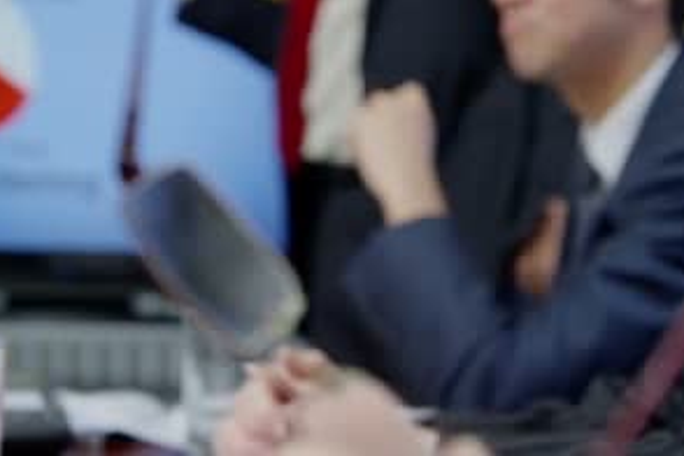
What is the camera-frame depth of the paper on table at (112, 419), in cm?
230.7
